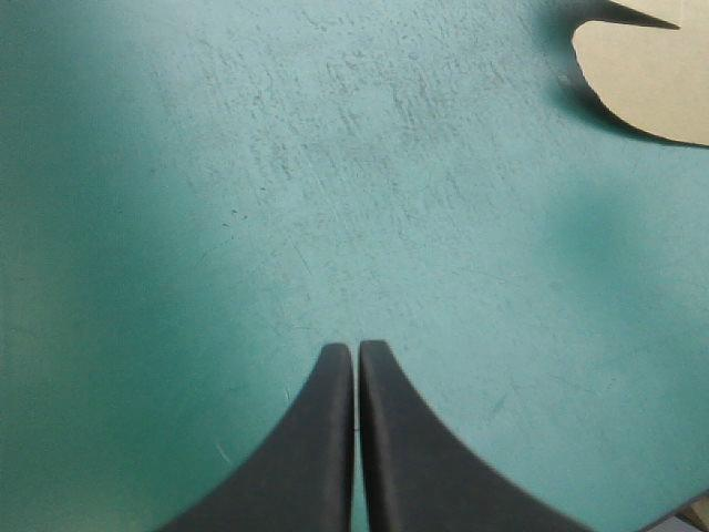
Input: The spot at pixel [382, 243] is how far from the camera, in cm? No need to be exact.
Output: About 42 cm.
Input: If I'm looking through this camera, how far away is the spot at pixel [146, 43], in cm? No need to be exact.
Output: About 50 cm.
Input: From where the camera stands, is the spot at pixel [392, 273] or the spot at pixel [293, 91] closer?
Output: The spot at pixel [392, 273].
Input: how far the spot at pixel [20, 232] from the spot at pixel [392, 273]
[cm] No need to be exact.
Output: About 29 cm.
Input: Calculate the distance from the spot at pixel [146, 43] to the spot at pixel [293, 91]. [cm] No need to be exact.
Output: About 14 cm.
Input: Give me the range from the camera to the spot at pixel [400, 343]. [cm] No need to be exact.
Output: About 39 cm.
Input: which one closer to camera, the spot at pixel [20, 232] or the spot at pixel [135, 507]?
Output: The spot at pixel [135, 507].
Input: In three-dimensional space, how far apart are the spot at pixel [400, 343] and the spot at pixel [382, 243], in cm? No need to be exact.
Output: About 8 cm.
